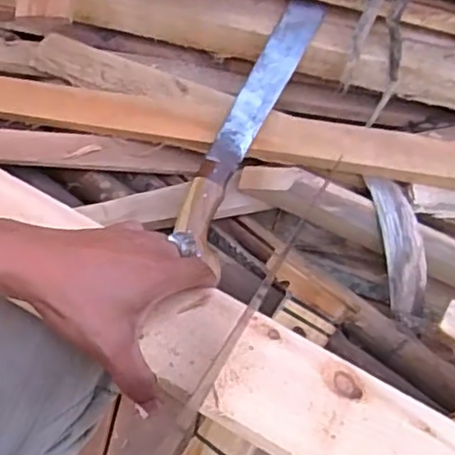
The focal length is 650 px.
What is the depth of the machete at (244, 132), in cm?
70.3
